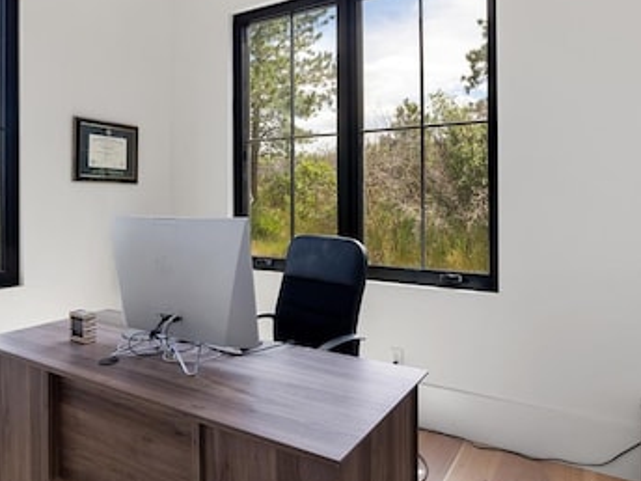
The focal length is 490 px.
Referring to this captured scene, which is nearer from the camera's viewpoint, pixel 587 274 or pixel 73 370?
pixel 73 370

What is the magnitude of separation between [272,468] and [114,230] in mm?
951

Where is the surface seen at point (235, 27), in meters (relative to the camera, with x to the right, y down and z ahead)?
(-0.58, -1.48, 3.31)

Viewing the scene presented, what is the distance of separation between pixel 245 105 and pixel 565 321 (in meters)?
2.40

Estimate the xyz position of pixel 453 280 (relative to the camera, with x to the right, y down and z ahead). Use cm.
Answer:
(72, 21, 262)

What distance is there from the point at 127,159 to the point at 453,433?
2645 millimetres

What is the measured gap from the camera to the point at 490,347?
8.13ft

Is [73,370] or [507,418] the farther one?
[507,418]

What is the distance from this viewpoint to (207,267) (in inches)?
56.0

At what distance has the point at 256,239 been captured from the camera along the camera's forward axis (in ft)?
11.1

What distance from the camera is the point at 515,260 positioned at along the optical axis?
2.40 metres

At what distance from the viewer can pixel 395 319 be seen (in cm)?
274

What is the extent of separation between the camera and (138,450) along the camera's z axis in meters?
1.44

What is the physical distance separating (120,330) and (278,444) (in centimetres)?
106

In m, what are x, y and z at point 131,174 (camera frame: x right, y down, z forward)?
(-1.29, -0.46, 3.33)

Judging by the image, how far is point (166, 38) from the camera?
352cm

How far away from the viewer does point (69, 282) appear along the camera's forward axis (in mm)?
3033

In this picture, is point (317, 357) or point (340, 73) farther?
point (340, 73)

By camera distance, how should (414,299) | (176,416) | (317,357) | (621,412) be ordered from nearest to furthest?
1. (176,416)
2. (317,357)
3. (621,412)
4. (414,299)

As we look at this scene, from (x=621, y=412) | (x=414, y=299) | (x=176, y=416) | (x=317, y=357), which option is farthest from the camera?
(x=414, y=299)

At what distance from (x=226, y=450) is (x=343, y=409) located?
0.97ft

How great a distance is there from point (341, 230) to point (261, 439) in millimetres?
1966

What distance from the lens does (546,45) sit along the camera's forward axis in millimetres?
2265
